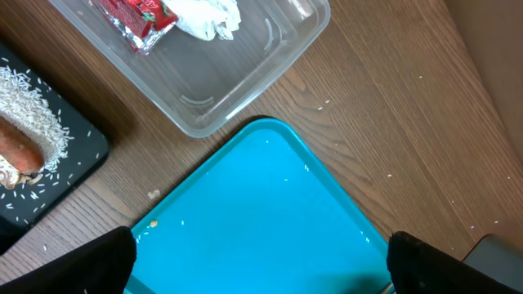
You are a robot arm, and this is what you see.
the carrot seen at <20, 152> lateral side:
left
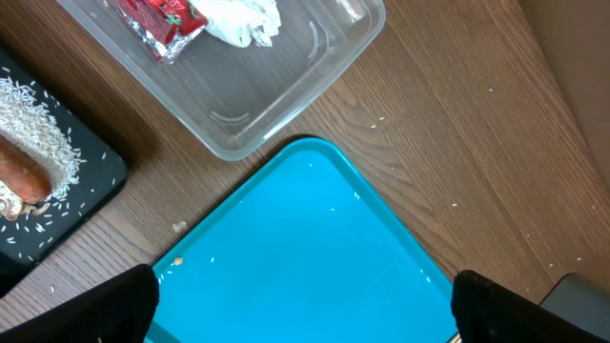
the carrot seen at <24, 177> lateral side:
left
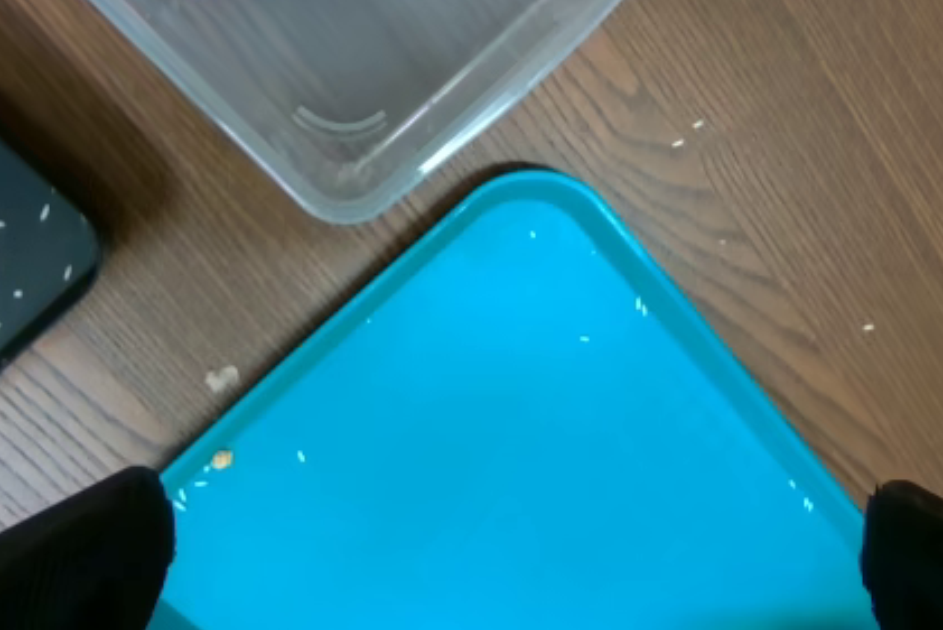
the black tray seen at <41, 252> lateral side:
left
